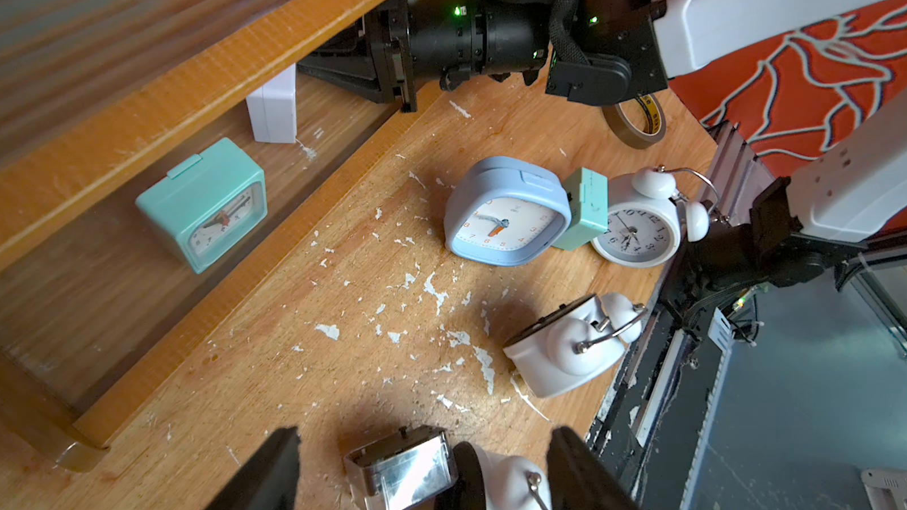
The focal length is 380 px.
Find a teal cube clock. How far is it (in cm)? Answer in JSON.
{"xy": [205, 204], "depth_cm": 20.6}
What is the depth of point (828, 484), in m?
0.457
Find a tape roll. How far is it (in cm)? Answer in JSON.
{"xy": [641, 136], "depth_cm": 50.4}
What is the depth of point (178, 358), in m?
0.225
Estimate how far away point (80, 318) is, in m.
0.231
